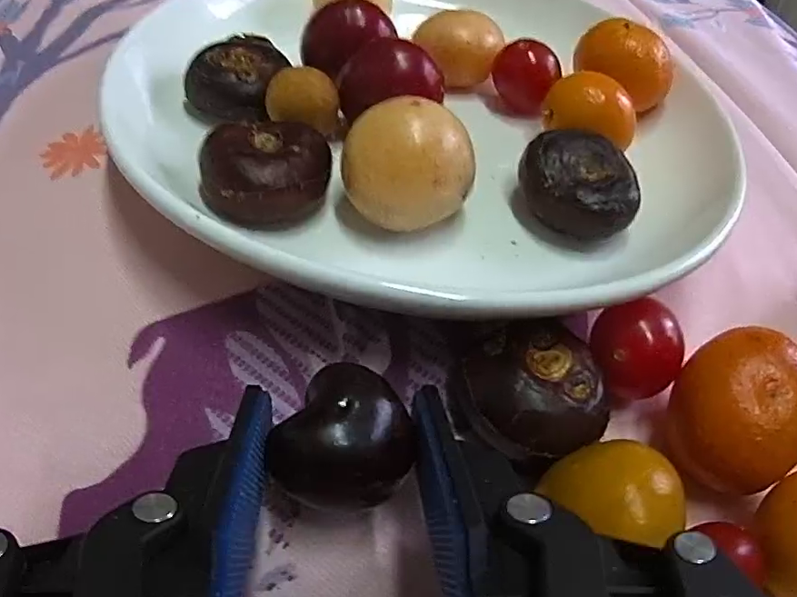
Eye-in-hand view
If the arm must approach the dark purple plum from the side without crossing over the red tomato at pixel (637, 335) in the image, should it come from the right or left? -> left
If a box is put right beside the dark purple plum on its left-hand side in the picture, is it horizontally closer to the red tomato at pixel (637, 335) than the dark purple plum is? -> no
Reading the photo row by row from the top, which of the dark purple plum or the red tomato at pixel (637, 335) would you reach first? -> the red tomato
